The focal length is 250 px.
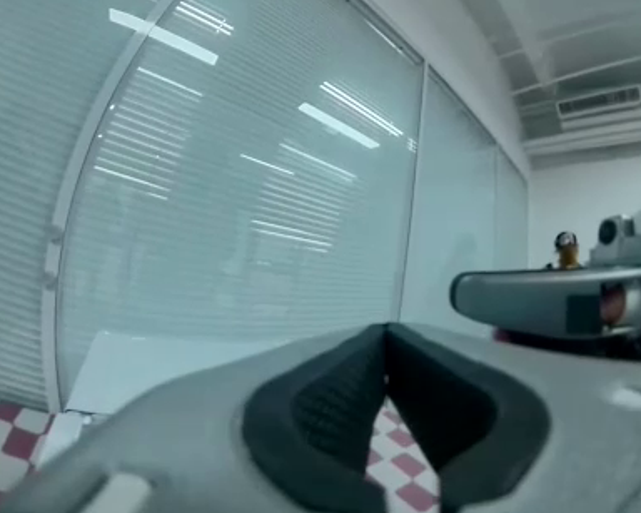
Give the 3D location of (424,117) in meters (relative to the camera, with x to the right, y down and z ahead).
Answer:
(0.570, -0.769, 1.178)

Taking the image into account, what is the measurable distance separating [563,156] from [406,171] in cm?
316.6

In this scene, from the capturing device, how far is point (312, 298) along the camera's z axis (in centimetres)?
87.8

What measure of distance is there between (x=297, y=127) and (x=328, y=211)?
0.308 metres

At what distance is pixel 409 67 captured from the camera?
107.8 centimetres

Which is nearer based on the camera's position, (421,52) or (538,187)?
(421,52)

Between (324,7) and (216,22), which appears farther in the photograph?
(324,7)

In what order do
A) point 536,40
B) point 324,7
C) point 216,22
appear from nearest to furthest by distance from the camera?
1. point 216,22
2. point 324,7
3. point 536,40

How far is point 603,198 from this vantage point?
73.10 inches

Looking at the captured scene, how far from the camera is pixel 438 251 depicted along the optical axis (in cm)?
131.3

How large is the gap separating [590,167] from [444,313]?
10.096ft

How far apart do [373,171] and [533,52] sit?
8.894ft

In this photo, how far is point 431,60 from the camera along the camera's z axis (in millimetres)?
1188

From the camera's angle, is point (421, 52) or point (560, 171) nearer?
point (421, 52)

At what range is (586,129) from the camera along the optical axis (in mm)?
1649

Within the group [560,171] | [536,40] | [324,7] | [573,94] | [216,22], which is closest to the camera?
[216,22]

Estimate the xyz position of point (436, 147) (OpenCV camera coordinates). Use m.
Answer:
(0.666, -0.621, 1.258)

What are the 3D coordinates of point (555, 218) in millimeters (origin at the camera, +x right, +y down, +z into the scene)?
(2958, -355, 2342)

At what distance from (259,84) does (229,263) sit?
0.552 m

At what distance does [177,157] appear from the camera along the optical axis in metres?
0.597

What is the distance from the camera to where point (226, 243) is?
69.9 centimetres

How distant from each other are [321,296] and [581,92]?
379.9cm

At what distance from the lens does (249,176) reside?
28.02 inches
